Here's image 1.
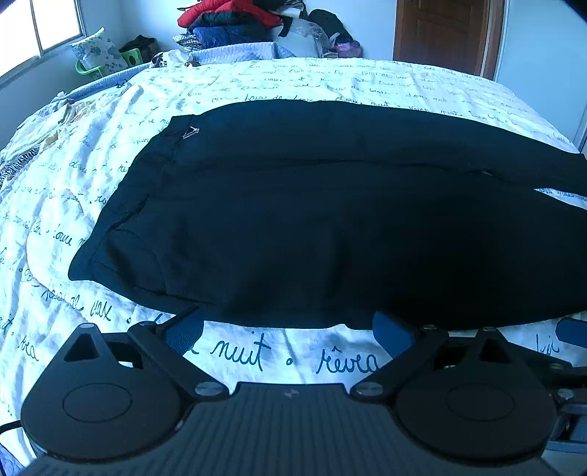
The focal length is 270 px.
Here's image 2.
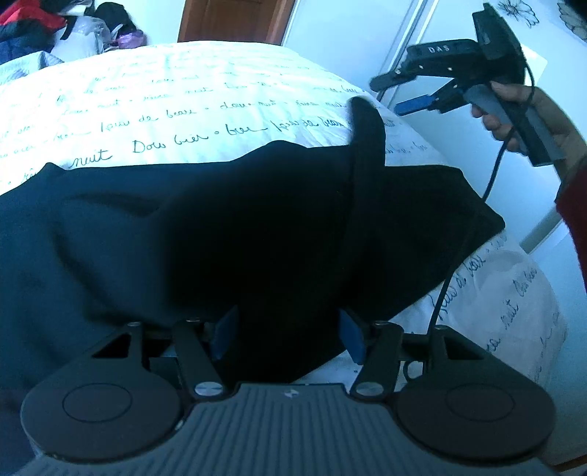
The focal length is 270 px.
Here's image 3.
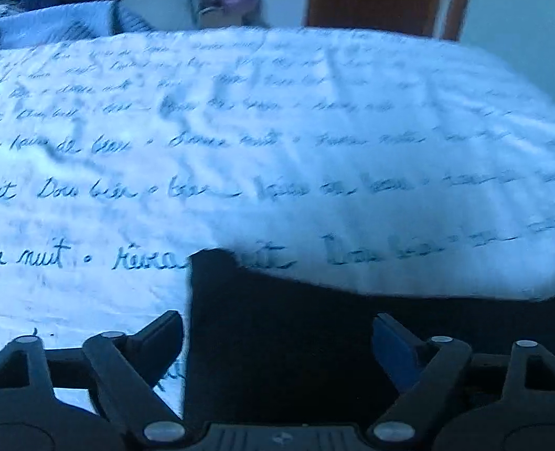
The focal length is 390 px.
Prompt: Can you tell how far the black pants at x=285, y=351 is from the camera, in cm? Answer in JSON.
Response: {"value_cm": 17.0}

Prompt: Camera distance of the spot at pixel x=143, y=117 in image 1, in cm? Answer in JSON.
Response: {"value_cm": 43.4}

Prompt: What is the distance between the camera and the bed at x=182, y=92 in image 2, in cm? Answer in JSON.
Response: {"value_cm": 32.5}

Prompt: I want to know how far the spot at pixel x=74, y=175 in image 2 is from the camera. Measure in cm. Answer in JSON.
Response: {"value_cm": 17.5}

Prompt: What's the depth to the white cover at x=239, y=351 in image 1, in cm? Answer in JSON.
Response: {"value_cm": 16.3}

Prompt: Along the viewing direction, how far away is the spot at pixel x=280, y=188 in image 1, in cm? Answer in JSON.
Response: {"value_cm": 25.3}

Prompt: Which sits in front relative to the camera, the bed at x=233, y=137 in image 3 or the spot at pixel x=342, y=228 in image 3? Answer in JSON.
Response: {"value": "spot at pixel x=342, y=228 in image 3"}

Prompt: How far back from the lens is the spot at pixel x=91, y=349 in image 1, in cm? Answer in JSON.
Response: {"value_cm": 7.5}

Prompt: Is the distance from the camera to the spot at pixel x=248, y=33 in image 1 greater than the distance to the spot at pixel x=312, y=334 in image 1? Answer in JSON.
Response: {"value": true}

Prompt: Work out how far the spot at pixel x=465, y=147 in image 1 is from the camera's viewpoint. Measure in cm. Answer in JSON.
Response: {"value_cm": 29.2}

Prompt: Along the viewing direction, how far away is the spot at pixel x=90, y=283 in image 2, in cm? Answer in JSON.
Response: {"value_cm": 13.1}

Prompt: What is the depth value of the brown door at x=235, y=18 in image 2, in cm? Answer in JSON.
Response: {"value_cm": 163.6}

